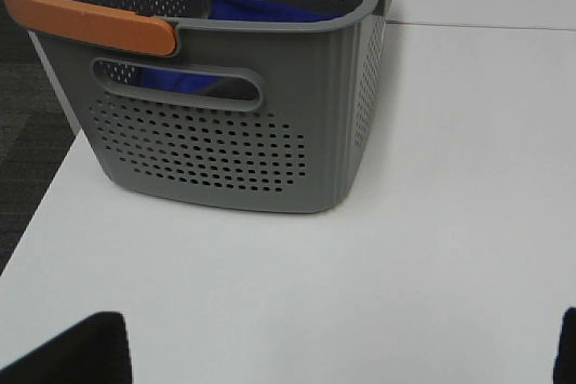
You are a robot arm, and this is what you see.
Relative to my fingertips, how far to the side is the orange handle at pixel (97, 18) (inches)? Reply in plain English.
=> Measured sideways from the fingers, the position of the orange handle at pixel (97, 18) is 5.7 in to the left.
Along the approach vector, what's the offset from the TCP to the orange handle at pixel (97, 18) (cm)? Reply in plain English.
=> For the fingertips to be even with the orange handle at pixel (97, 18), the arm must advance 24.7 cm.
